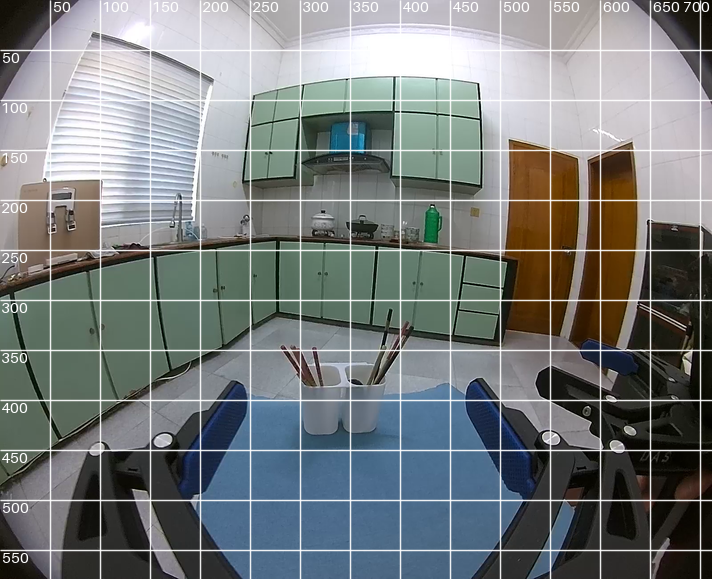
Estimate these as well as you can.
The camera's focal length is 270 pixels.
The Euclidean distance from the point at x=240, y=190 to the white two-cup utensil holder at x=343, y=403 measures nine feet.
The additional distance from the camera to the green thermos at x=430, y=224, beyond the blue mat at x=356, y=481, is six feet.
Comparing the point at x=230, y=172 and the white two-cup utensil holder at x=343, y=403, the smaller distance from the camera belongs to the white two-cup utensil holder at x=343, y=403.
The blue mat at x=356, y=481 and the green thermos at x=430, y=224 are seven feet apart.
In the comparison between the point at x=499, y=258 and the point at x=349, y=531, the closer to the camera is the point at x=349, y=531.
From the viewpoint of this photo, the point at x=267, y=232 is ten feet away.
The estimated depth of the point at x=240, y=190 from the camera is eight feet.
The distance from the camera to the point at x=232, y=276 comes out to six feet.
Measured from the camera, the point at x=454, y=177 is six feet away.
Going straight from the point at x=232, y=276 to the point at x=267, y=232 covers four feet.
